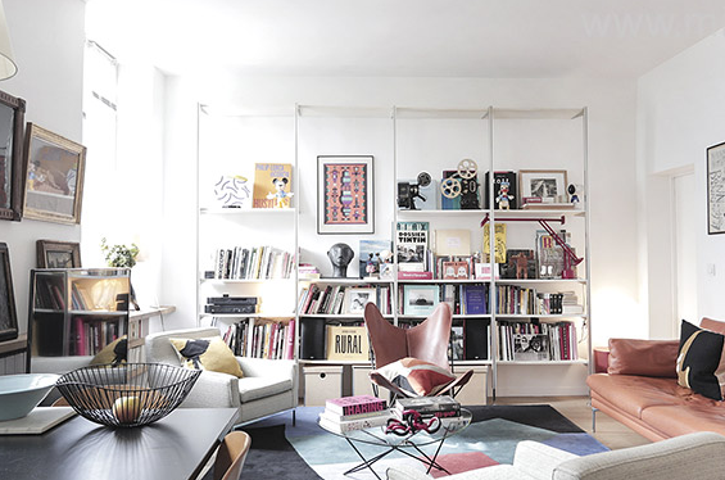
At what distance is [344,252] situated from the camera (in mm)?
6221

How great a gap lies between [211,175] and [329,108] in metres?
1.29

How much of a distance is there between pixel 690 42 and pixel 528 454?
4.42 metres

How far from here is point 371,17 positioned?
495 cm

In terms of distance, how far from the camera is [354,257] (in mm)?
6386

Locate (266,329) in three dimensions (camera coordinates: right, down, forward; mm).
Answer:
(-855, 797, 6097)

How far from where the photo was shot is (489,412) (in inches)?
216

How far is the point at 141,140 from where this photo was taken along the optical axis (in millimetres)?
6243

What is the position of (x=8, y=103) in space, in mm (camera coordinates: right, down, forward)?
(-1931, -745, 3785)

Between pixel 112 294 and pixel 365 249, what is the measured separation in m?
2.53

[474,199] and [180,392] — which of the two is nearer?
[180,392]

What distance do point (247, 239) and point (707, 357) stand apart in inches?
158

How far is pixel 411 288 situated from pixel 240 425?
2186 mm

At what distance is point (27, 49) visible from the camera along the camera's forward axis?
404 cm

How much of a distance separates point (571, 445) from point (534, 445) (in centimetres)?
252

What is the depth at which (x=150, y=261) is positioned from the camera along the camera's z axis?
6234mm

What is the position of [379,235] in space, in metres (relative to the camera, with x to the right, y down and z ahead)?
(0.16, -0.04, 6.41)

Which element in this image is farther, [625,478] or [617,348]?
[617,348]

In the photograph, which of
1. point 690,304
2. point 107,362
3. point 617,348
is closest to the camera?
point 107,362

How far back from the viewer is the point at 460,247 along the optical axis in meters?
6.37

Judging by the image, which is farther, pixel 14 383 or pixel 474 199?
pixel 474 199

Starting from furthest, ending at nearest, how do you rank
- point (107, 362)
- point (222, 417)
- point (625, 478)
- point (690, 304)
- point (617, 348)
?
point (690, 304), point (617, 348), point (107, 362), point (222, 417), point (625, 478)

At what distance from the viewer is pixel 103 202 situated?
5.79m
